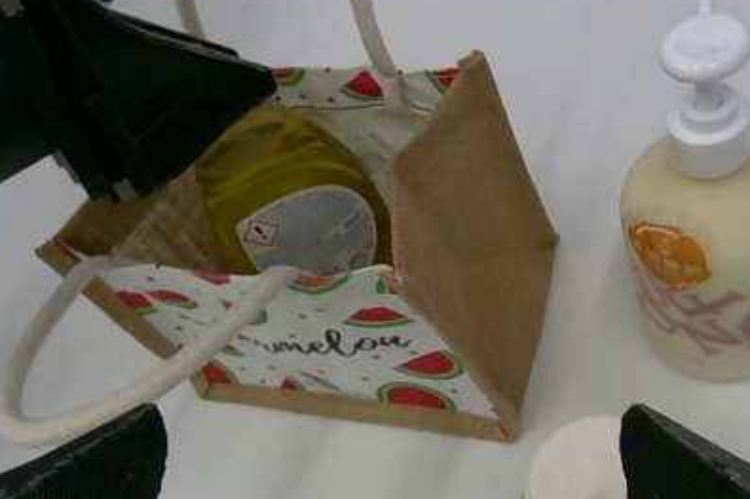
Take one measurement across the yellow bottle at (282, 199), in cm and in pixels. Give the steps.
Physical size ≈ 8.7 cm
Endpoints: (213, 222), (364, 172)
Size in pixels = √((364 - 213)² + (222 - 172)²) = 159 px
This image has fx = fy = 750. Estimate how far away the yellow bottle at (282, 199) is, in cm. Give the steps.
Depth = focal length · physical size / size in pixels = 750 · 8.7 / 159 = 41.0 cm
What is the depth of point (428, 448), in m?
0.42
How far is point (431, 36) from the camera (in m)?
0.62
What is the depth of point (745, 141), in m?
0.27
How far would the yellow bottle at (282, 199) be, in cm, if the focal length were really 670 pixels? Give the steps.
Depth = focal length · physical size / size in pixels = 670 · 8.7 / 159 = 36.7 cm
